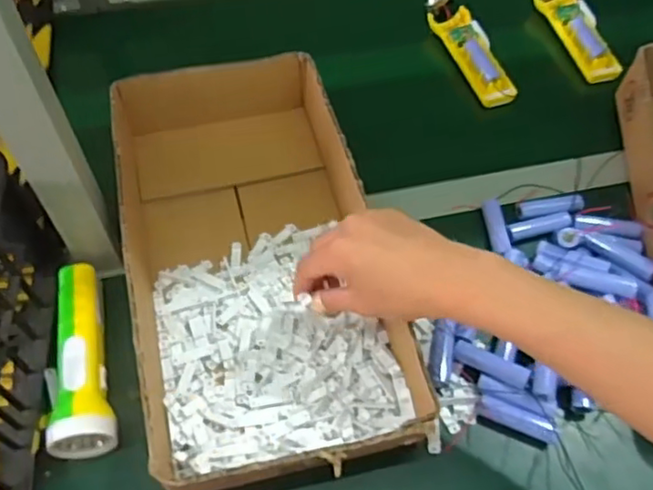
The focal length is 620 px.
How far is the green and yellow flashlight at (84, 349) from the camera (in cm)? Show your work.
Edges: (82, 263), (80, 460)
Actual size ≈ 17.1 cm
Size in pixels = √((82 − 80)² + (460 − 263)²) = 197 px
Distance = focal length × actual size ÷ size in pixels = 620 × 17.1 ÷ 197 = 53.8 cm
